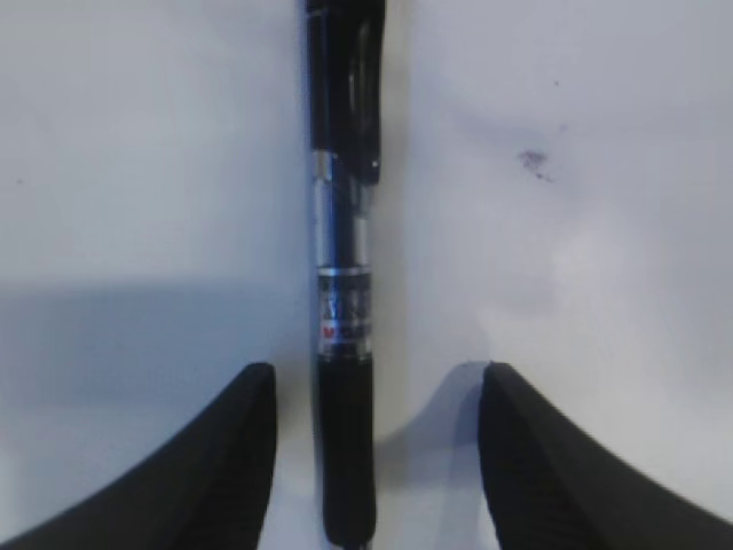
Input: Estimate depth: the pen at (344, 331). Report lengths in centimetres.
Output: Roughly 10.8 centimetres.
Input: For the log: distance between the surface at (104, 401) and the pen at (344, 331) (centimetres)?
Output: roughly 5.3 centimetres
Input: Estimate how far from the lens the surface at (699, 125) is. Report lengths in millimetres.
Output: Close to 117 millimetres.
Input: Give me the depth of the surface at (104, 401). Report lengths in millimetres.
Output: I'd estimate 118 millimetres.
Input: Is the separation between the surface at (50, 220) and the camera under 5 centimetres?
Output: no
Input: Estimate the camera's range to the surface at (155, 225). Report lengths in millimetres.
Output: That's 115 millimetres.
